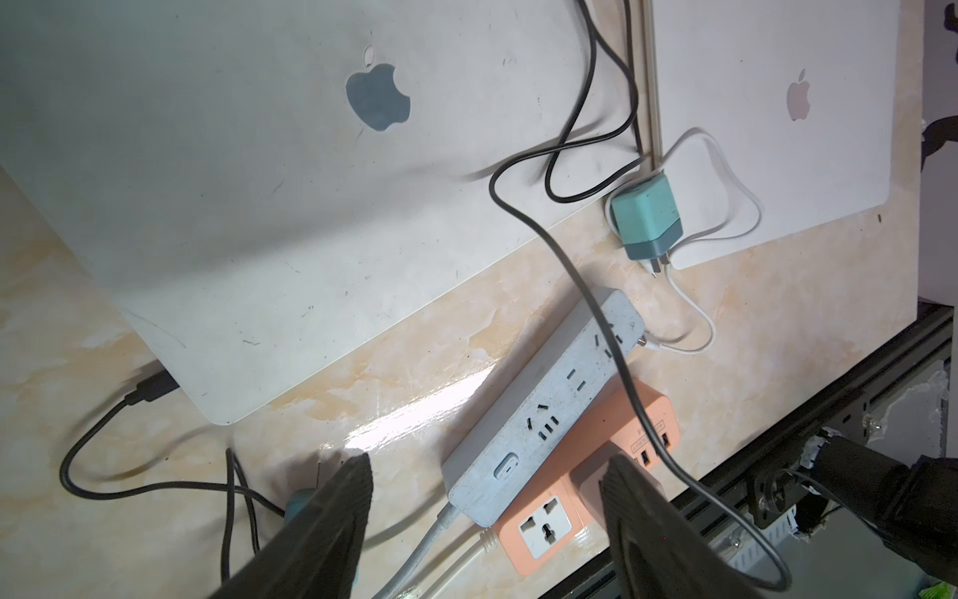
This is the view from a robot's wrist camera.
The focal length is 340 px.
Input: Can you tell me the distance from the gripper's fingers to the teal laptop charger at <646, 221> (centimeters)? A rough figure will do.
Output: 20 cm
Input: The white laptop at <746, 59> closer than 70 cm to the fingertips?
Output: Yes
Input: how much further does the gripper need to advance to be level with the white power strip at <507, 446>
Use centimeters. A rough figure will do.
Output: 9 cm
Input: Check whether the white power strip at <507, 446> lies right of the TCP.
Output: Yes
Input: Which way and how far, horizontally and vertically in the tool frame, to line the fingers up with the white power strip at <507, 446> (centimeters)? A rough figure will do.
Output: Right by 2 cm, down by 10 cm
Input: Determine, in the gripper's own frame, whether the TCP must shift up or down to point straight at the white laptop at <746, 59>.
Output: Up
